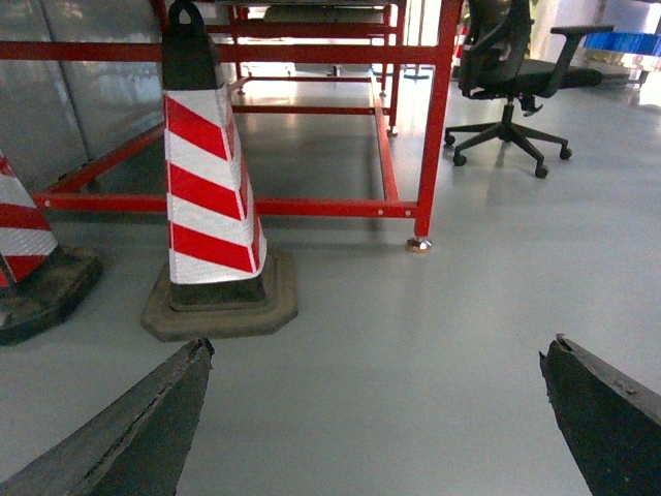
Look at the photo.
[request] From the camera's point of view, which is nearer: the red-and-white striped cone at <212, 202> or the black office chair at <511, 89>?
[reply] red-and-white striped cone
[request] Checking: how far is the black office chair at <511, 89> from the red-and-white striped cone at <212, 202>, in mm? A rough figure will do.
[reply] 1493
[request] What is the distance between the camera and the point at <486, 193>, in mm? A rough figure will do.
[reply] 1695
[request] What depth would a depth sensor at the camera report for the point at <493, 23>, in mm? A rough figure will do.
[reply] 1799
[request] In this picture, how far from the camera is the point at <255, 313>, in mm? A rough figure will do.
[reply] 976
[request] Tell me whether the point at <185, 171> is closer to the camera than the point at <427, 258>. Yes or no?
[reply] Yes
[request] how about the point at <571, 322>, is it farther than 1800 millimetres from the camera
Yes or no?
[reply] No
